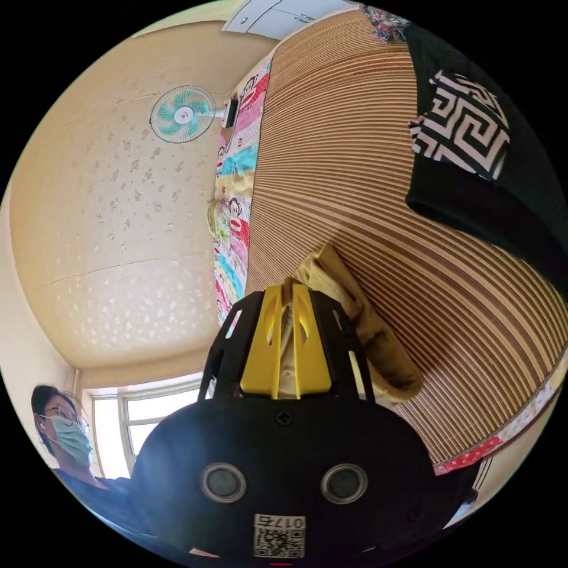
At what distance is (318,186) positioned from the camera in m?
0.272

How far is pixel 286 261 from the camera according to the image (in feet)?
1.387

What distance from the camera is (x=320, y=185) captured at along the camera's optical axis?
267 mm

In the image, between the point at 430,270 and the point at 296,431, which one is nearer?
the point at 296,431

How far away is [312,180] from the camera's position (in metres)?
0.282

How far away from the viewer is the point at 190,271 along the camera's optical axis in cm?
132.7

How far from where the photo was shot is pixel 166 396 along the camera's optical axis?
1.554 m

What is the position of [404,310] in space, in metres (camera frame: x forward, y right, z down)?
(0.186, 0.159, 0.028)

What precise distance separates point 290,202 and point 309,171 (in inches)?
3.51

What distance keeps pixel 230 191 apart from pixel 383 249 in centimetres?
79.3

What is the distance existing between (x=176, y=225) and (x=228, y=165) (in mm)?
639

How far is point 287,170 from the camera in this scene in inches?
13.31

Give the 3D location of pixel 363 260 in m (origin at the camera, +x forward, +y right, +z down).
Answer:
(0.231, 0.117, -0.044)

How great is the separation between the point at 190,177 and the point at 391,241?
4.268ft

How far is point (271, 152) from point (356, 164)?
0.307 m

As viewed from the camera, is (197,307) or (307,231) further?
(197,307)

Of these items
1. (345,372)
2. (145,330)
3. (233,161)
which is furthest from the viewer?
(145,330)

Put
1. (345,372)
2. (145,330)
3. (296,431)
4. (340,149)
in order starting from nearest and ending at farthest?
(296,431), (345,372), (340,149), (145,330)

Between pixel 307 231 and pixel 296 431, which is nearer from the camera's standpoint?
pixel 296 431

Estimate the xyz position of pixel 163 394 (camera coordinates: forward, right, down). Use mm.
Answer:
(1533, -1571, 1346)

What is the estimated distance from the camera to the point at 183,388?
1670 millimetres

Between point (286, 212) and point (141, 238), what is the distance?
1.249 m

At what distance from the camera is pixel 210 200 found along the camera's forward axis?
1.068 m
